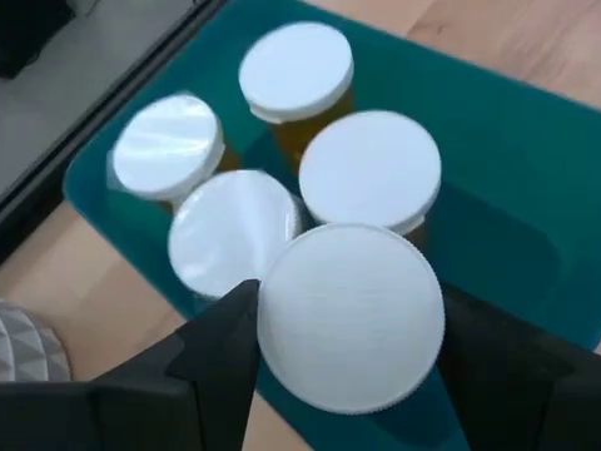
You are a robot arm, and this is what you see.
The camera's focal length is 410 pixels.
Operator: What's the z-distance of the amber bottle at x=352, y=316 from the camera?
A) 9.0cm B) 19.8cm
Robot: A
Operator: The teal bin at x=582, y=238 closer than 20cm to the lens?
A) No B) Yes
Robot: B
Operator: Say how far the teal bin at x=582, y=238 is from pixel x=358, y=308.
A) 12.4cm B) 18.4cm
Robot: A
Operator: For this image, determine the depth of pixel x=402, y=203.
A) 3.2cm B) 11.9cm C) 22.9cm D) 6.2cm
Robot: B
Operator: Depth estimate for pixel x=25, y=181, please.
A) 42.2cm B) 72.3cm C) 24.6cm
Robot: C
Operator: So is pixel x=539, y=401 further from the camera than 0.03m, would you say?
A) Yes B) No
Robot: A
